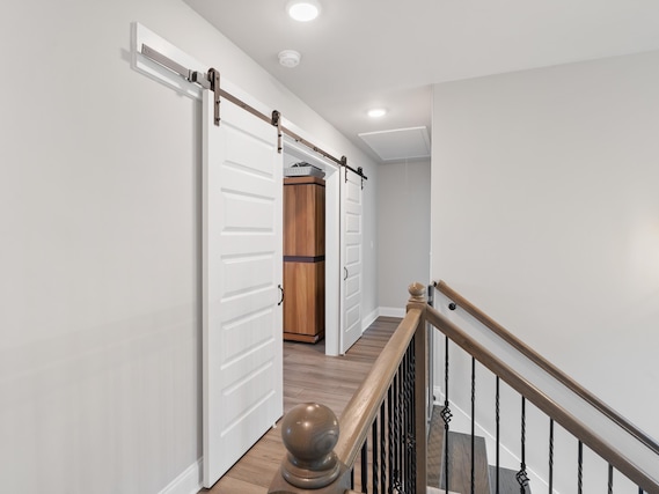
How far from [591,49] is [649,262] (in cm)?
148

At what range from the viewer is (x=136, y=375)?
1.57 m

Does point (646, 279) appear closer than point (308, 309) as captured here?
Yes

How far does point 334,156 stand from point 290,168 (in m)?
0.94

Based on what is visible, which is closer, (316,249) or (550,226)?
(550,226)

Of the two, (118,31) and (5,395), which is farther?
(118,31)

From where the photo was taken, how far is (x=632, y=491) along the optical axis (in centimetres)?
249

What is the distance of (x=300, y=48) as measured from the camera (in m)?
2.33

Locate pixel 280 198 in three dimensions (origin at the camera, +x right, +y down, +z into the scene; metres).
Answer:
(-0.36, -0.35, 2.62)

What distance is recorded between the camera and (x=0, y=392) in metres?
1.11

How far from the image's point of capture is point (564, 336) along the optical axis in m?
2.61

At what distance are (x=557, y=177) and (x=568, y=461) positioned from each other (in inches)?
79.7

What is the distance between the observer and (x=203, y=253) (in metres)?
1.92

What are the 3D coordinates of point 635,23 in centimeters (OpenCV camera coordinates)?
(178, -130, 213)

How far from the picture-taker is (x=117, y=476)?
4.87 feet

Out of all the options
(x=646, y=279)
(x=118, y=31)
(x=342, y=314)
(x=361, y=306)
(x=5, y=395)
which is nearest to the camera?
(x=5, y=395)

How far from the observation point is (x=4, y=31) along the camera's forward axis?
112 centimetres

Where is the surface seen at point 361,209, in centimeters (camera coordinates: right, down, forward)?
(43, -49, 481)

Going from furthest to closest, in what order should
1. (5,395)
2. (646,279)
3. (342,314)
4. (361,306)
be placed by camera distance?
(361,306), (342,314), (646,279), (5,395)

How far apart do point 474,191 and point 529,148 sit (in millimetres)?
485

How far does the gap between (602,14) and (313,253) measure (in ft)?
10.6

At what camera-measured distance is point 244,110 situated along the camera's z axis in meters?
2.21

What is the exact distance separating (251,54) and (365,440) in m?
2.41
